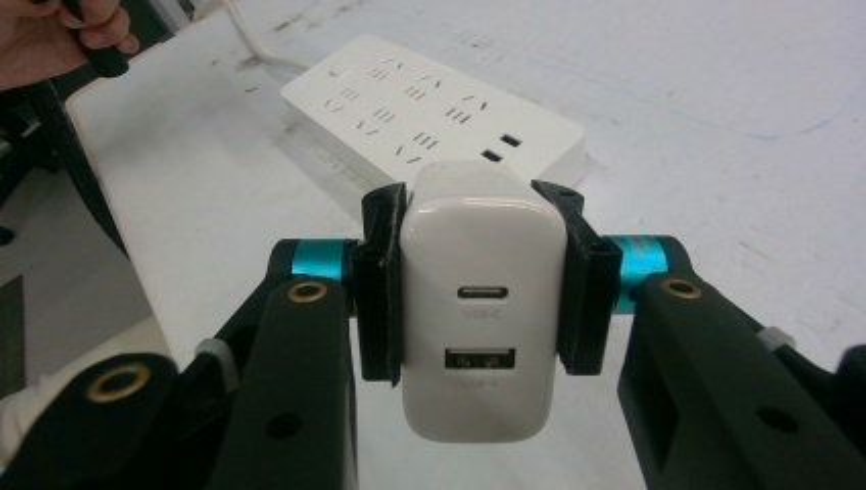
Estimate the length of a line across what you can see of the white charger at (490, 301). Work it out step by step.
Physical size ≈ 3.2 cm
Edges: (404, 298), (557, 305)
Apparent size = sqrt((557 - 404)^2 + (305 - 298)^2) = 153 px
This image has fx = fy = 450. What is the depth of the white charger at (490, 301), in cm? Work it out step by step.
Distance = focal length * physical size / apparent size = 450 * 3.2 / 153 = 9.4 cm
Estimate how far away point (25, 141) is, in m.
1.766
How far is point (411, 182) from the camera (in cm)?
23.3
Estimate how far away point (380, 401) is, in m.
0.198
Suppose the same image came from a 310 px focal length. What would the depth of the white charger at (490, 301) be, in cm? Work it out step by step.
Distance = focal length * physical size / apparent size = 310 * 3.2 / 153 = 6.5 cm
